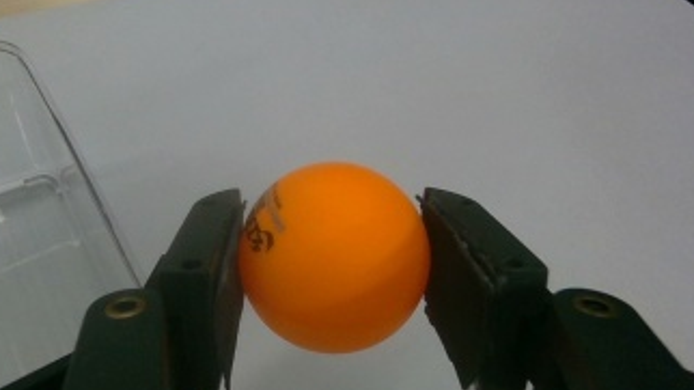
Q: teleop here, will the orange ball fit between the pads at 3 inches open?
A: yes
Q: So how far away from us is the orange ball in this picture, in inches? A rough figure will do. Write numbers in words.
A: three inches
